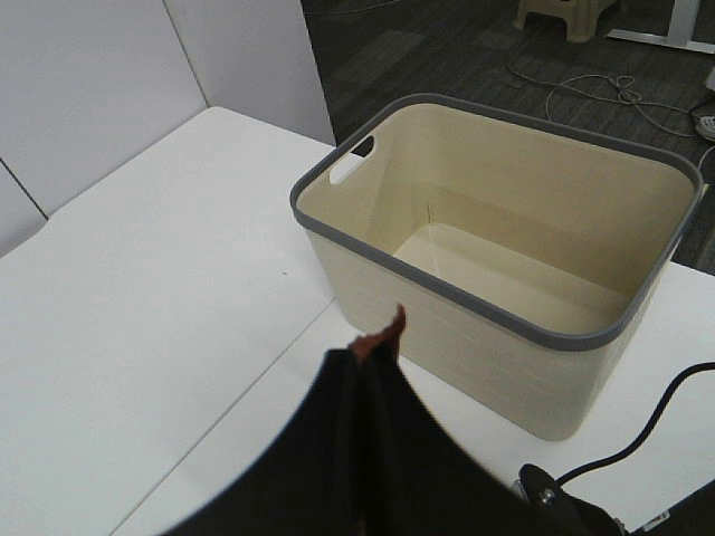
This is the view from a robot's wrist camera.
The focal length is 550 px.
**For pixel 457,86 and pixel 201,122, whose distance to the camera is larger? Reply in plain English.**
It's pixel 457,86.

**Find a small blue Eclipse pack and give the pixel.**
I don't see the small blue Eclipse pack anywhere in the frame.

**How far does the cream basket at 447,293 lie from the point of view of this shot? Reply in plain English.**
It's 474 millimeters away.

